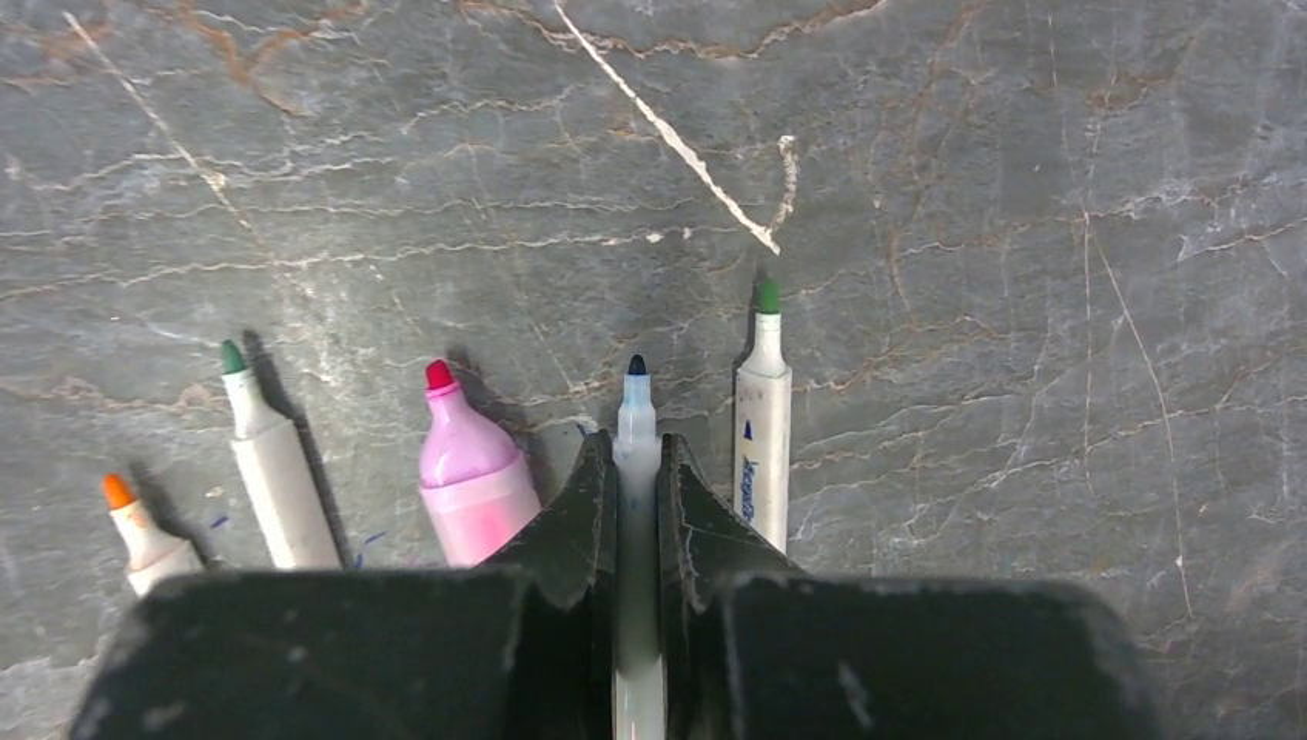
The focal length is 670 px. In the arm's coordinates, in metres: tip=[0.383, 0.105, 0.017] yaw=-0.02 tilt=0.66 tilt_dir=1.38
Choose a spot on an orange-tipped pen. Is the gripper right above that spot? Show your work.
Orange-tipped pen: pixel (120, 497)
Going straight down, the gripper lands at: (639, 435)
Offset right in the picture ≈ -0.113 m
Offset up in the picture ≈ -0.008 m
Picture right, in the arm's axes = (cos(yaw), sin(yaw)) = (cos(-0.02), sin(-0.02)) = (1.000, -0.020)
Picture up, in the arm's axes = (-sin(yaw), cos(yaw)) = (0.020, 1.000)
Move = offset right · picture right + offset up · picture up = -0.113 · (1.000, -0.020) + (-0.008) · (0.020, 1.000) = (-0.113, -0.006) m
Target = tip + move = (0.383, 0.105) + (-0.113, -0.006) = (0.270, 0.099) m
Distance to move = √((-0.113)² + (-0.006)²) = 0.113 m
Lined up (within 0.02 m)? 0.113 ≥ 0.02, so no
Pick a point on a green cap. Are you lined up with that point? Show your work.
Green cap: pixel (233, 363)
Going straight down, the gripper lands at: (639, 435)
Offset right in the picture ≈ -0.086 m
Offset up in the picture ≈ 0.020 m
Picture right, in the arm's axes = (cos(yaw), sin(yaw)) = (cos(-0.02), sin(-0.02)) = (1.000, -0.020)
Picture up, in the arm's axes = (-sin(yaw), cos(yaw)) = (0.020, 1.000)
Move = offset right · picture right + offset up · picture up = -0.086 · (1.000, -0.020) + 0.020 · (0.020, 1.000) = (-0.086, 0.022) m
Target = tip + move = (0.383, 0.105) + (-0.086, 0.022) = (0.297, 0.127) m
Distance to move = √((-0.086)² + 0.022²) = 0.089 m
Lined up (within 0.02 m)? 0.089 ≥ 0.02, so no
